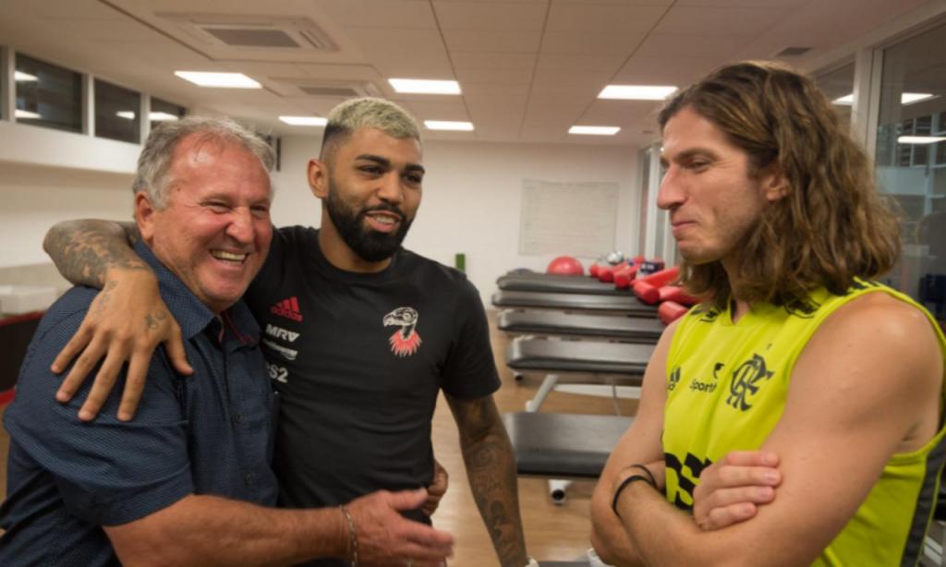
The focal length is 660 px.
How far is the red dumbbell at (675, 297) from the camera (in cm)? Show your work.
Opposite edges: (658, 293), (697, 300)
Actual size ≈ 32.2 cm
Size in pixels = √((697 - 658)² + (300 - 293)²) = 40 px
Depth = focal length · actual size / size in pixels = 660 · 32.2 / 40 = 531.3 cm
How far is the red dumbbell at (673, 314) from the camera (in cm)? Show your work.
Opposite edges: (663, 323), (687, 306)
Actual size ≈ 21.6 cm
Size in pixels = √((687 - 663)² + (323 - 306)²) = 29 px
Depth = focal length · actual size / size in pixels = 660 · 21.6 / 29 = 491.6 cm
